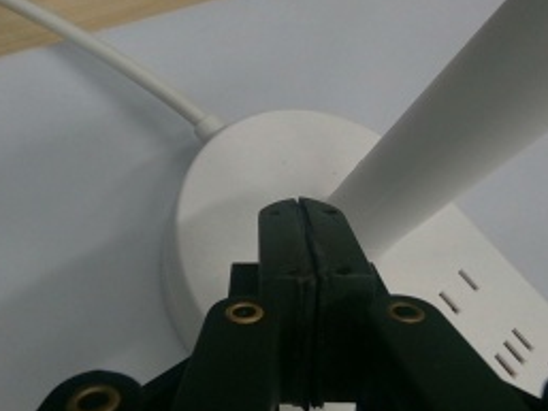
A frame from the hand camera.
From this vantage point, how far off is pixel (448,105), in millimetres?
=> 87 millimetres.
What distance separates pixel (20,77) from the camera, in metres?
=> 0.165 metres.
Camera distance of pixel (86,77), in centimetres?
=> 17.5 centimetres.
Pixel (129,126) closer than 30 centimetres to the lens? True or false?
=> True.
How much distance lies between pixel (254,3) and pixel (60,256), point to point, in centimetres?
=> 15.7 centimetres.
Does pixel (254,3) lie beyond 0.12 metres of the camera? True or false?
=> True.
